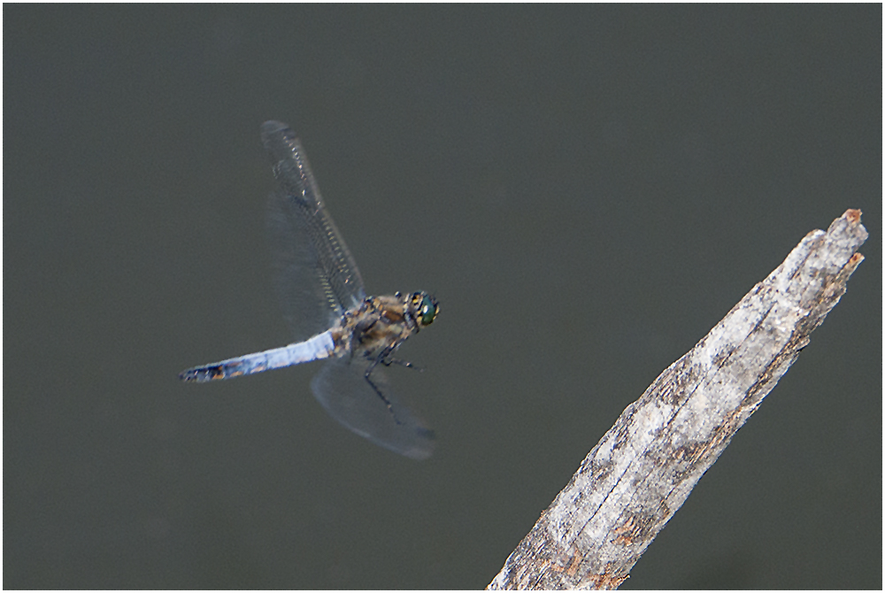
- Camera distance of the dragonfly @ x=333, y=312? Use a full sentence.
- In this image, the depth of the dragonfly @ x=333, y=312 is roughly 0.184 m.
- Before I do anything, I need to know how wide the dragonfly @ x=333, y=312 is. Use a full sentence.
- The true width of the dragonfly @ x=333, y=312 is 0.062 m.
